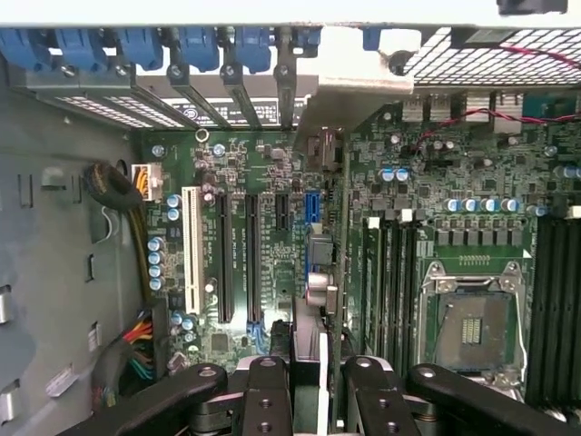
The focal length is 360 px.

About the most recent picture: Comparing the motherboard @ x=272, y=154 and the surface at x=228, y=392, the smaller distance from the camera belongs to the surface at x=228, y=392.
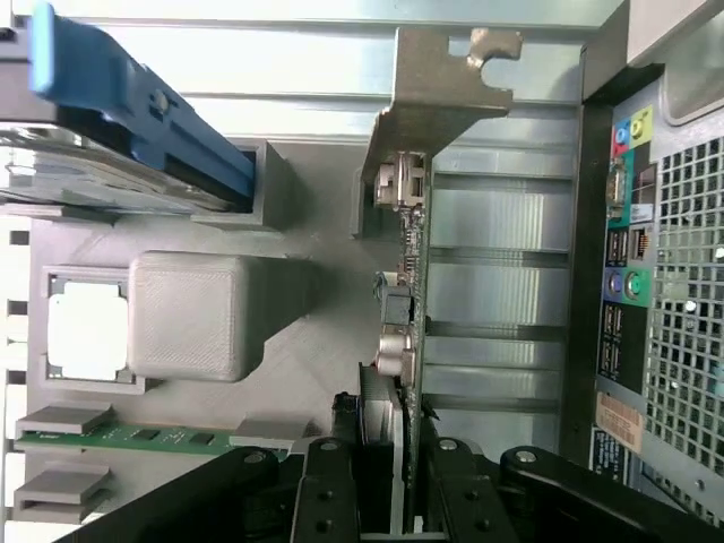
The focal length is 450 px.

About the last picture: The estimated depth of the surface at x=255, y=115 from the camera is 9.4 in.
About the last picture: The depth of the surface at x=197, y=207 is 7.5 in.
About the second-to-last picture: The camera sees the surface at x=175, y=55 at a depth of 5.2 in.
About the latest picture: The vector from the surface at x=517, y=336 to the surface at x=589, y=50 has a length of 5.7 in.
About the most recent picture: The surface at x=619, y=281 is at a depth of 8.0 in.
